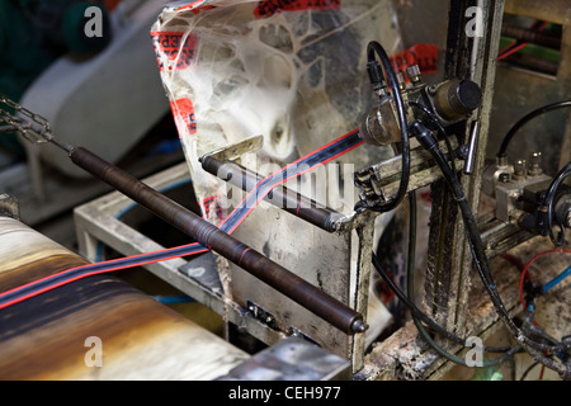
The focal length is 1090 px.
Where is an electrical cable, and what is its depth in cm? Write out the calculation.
Location: (401, 122)
Opposite edges: (377, 42), (400, 203)
Apparent size = √((400 − 377)² + (203 − 42)²) = 163 px
Actual size ≈ 21.7 cm
Distance from the camera = focal length × actual size ÷ apparent size = 1090 × 21.7 ÷ 163 = 145.1 cm
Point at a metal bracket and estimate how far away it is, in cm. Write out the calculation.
Location: (236, 150)
Opposite edges: (198, 160), (263, 141)
Apparent size = √((263 − 198)² + (160 − 141)²) = 68 px
Actual size ≈ 10.5 cm
Distance from the camera = focal length × actual size ÷ apparent size = 1090 × 10.5 ÷ 68 = 168.3 cm
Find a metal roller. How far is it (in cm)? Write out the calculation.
Location: (223, 244)
Opposite edges: (69, 150), (363, 330)
Apparent size = √((363 − 69)² + (330 − 150)²) = 345 px
Actual size ≈ 43.3 cm
Distance from the camera = focal length × actual size ÷ apparent size = 1090 × 43.3 ÷ 345 = 136.8 cm
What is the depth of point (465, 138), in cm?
152.6
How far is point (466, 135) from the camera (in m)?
1.523
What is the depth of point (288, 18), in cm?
182.3
